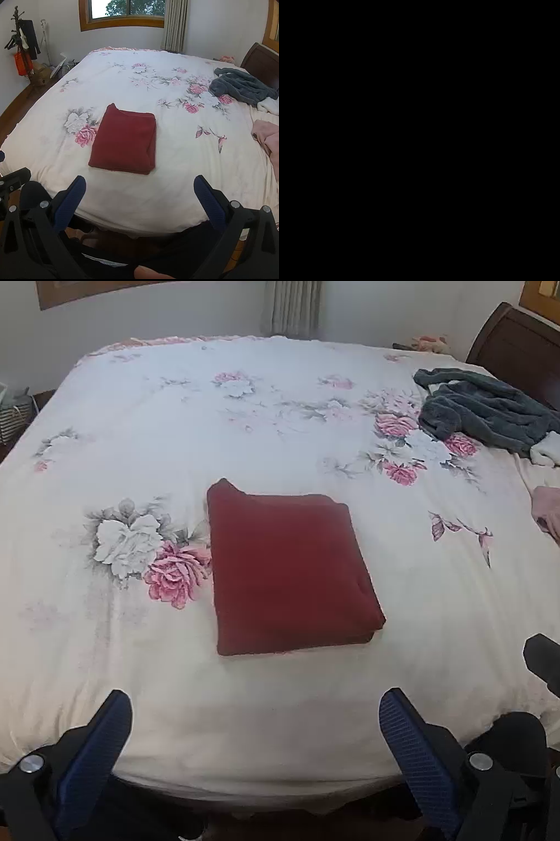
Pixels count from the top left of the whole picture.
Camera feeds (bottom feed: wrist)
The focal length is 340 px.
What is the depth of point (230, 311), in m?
1.426
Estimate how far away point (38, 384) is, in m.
1.572
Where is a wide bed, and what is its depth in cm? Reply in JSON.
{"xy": [44, 609], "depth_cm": 46.8}
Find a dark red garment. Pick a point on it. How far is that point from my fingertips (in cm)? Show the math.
Where the fingertips would meet: at (254, 685), depth ≈ 13.1 cm
Dark red garment: at (288, 570), depth ≈ 48.9 cm
Forward = object depth - fingertip depth = 48.9 - 13.1 = 35.8 cm
Right of the fingertips ≈ 4.9 cm
Down from the fingertips ≈ -7.2 cm
Distance = sqrt(forward^2 + right^2 + down^2) = sqrt(35.8^2 + 4.9^2 + (-7.2)^2) = 36.8 cm
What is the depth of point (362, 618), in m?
0.461
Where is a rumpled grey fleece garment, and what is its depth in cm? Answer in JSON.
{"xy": [487, 410], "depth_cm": 77.8}
